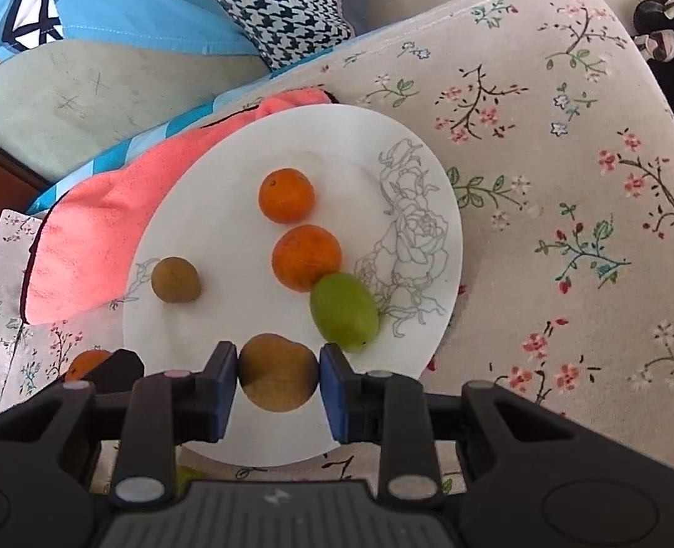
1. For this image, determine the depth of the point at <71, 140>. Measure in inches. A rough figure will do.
17 in.
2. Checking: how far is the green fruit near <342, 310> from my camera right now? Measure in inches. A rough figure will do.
8 in.
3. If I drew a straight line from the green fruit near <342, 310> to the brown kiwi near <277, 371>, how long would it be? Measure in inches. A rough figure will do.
3 in.
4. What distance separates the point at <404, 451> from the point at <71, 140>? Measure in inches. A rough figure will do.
19 in.
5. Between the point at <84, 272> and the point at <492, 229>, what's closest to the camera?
The point at <492, 229>.
